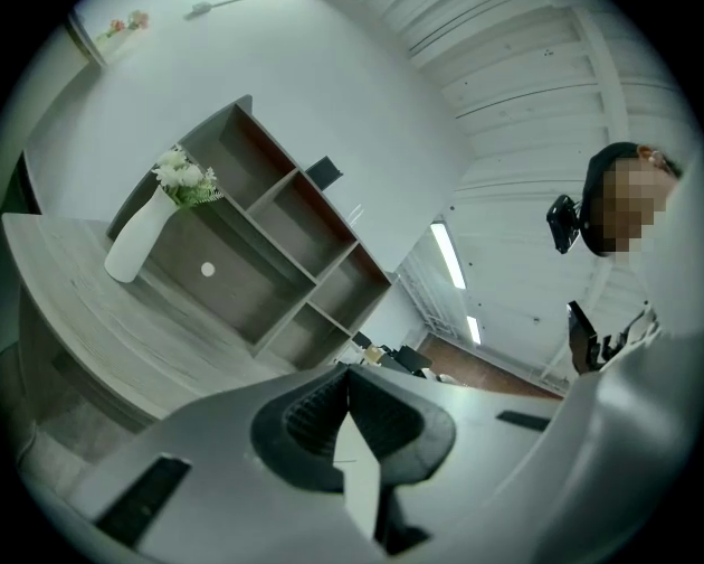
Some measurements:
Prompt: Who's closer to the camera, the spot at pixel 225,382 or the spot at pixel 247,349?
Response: The spot at pixel 225,382

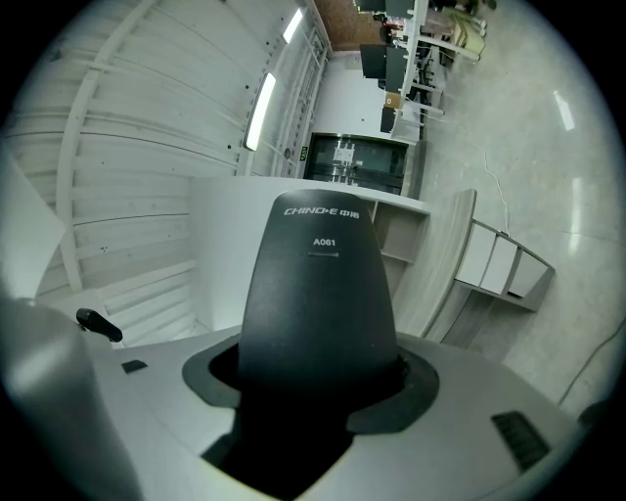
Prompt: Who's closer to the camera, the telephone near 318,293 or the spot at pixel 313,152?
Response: The telephone near 318,293

